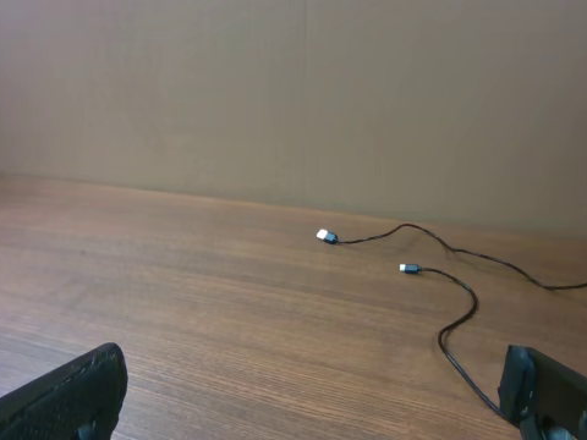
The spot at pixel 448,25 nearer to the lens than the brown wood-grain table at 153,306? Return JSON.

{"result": false}

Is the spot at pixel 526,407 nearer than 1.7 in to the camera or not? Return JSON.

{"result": false}

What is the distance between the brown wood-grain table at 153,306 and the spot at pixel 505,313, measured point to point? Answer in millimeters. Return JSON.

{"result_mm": 374}

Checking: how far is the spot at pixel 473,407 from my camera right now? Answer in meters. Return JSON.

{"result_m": 0.300}

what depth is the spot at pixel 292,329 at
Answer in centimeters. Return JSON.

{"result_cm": 39.3}

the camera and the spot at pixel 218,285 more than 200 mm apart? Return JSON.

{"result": true}

